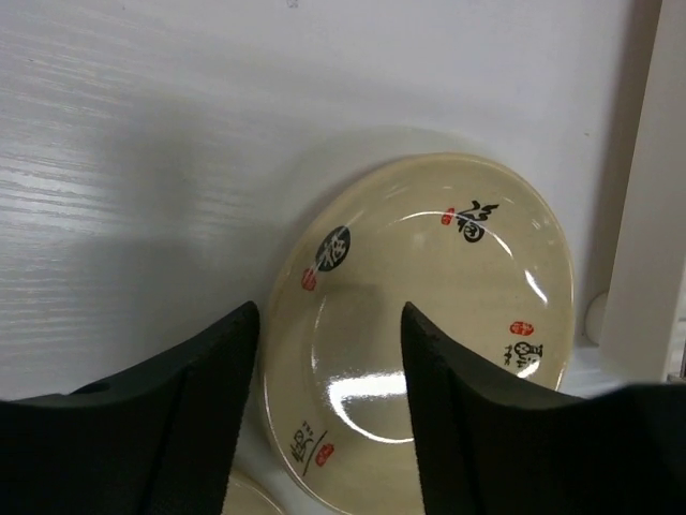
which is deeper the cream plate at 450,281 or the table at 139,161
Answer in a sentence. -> Of the cream plate at 450,281 and the table at 139,161, the one with the larger depth is the cream plate.
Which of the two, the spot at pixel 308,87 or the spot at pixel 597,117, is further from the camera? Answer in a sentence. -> Between the spot at pixel 308,87 and the spot at pixel 597,117, the more distant from the lens is the spot at pixel 597,117.
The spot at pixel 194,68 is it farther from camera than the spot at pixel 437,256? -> no
